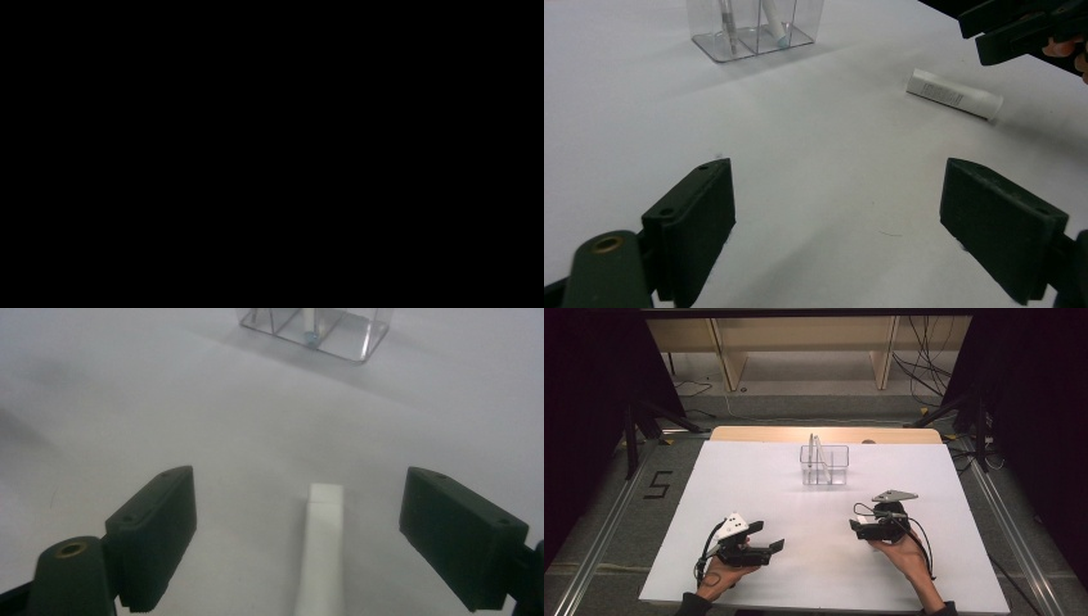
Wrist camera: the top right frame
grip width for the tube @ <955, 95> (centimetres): 2.2
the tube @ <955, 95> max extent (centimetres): 9.0
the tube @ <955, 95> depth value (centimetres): 27.4
